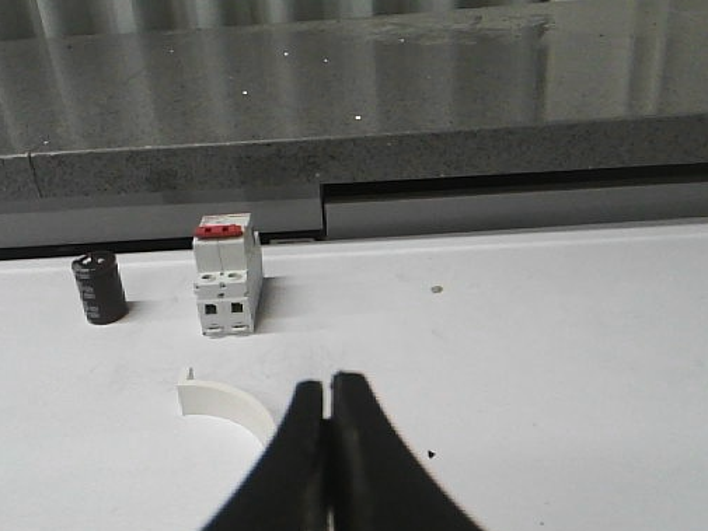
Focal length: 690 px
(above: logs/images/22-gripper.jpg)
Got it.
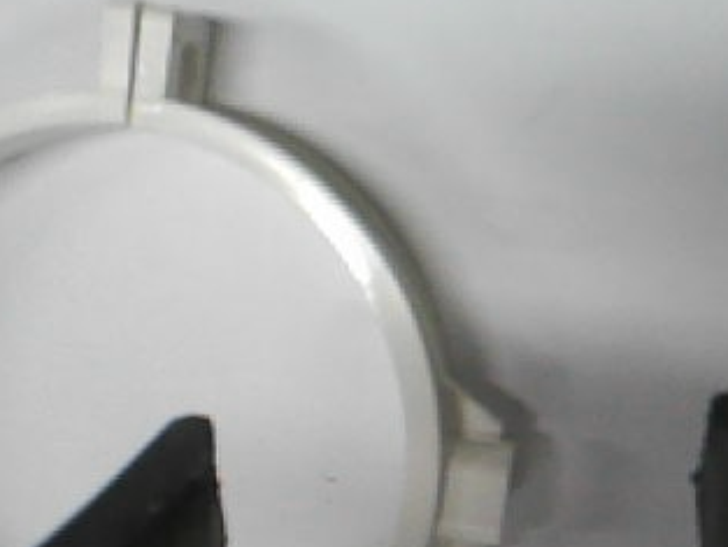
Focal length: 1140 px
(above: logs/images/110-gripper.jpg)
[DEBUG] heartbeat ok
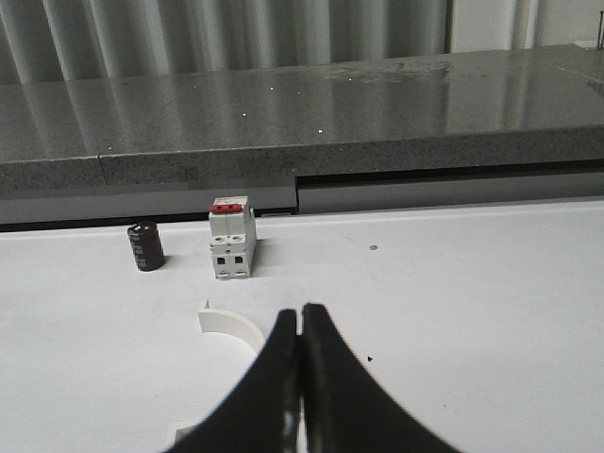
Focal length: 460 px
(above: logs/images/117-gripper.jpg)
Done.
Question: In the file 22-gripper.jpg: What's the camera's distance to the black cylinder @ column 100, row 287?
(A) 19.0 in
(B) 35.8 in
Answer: A

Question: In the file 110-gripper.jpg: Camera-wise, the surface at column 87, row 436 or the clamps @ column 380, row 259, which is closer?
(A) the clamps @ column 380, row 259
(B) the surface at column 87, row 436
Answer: A

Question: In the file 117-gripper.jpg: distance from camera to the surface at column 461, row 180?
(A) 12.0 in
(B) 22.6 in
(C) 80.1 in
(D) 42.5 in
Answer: B

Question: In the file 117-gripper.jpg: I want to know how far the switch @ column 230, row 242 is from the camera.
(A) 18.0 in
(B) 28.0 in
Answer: A

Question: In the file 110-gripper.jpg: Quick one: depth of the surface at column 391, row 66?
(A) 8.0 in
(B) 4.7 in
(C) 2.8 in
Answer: A

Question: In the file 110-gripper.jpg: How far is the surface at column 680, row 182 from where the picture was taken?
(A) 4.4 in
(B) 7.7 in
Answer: B

